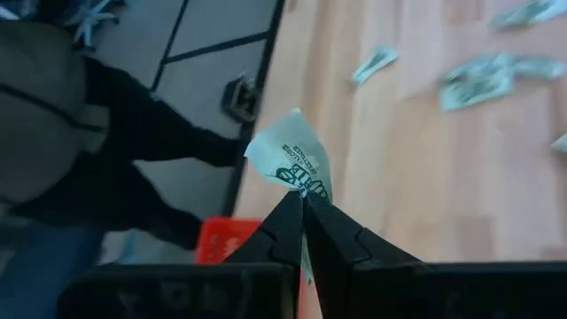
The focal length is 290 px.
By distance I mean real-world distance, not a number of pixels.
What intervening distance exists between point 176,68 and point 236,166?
6.659ft

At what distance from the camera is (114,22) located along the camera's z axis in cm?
315.9

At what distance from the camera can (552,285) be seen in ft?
0.114

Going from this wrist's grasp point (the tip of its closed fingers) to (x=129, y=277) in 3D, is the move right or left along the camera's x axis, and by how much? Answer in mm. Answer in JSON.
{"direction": "left", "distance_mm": 28}

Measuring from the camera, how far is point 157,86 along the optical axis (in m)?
2.210

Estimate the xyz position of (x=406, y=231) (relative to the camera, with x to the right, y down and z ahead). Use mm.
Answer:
(118, 70, 271)

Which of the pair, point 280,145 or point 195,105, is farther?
point 195,105

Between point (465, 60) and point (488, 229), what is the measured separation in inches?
6.95

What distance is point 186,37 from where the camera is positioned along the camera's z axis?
89.53 inches

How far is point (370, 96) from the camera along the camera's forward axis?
34.3cm

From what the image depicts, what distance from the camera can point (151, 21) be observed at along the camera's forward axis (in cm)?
271.4

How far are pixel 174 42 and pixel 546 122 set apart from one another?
2547 millimetres

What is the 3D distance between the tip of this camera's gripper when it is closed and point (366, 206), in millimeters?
207

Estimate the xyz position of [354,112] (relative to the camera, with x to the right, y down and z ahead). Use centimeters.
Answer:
(8.8, -5.3, 34.5)

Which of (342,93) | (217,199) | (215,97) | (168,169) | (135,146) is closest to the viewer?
(342,93)

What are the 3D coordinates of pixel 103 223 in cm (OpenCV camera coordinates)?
(-54.4, 20.2, 87.3)

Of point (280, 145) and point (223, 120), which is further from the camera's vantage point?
point (223, 120)

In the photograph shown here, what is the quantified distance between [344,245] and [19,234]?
166.0 centimetres

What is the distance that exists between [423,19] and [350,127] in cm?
16.0

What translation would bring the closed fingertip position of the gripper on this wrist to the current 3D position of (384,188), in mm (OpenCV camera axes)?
(95, 13, 187)

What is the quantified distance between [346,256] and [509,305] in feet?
0.104

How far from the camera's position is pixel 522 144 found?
25.3 cm

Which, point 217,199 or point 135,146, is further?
point 217,199

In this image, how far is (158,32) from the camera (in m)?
2.545

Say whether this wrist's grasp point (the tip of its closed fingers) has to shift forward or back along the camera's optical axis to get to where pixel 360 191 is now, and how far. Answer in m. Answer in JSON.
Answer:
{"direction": "forward", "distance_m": 0.198}

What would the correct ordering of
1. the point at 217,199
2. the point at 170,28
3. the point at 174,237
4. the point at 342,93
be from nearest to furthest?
1. the point at 342,93
2. the point at 174,237
3. the point at 217,199
4. the point at 170,28

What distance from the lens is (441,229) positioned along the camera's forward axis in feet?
0.846
